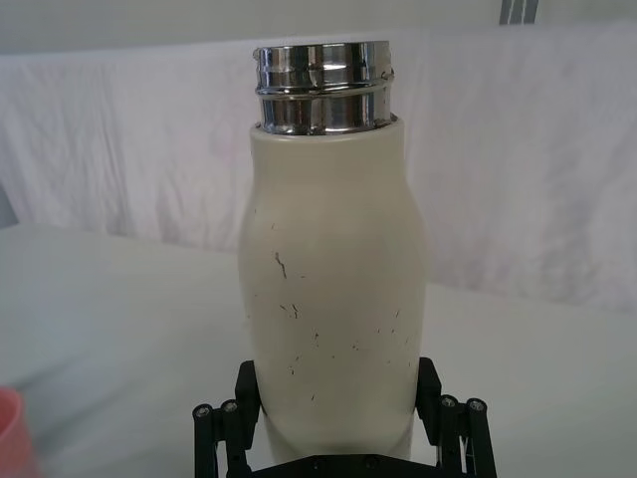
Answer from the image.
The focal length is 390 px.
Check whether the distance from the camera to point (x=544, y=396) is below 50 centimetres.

yes

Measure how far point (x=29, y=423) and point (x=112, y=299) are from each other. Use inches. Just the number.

7.9

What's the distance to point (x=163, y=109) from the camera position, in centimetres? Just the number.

64.1

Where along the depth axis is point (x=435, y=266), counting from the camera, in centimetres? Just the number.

56.9

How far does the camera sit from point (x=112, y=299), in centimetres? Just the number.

50.2

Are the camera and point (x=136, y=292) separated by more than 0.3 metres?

yes

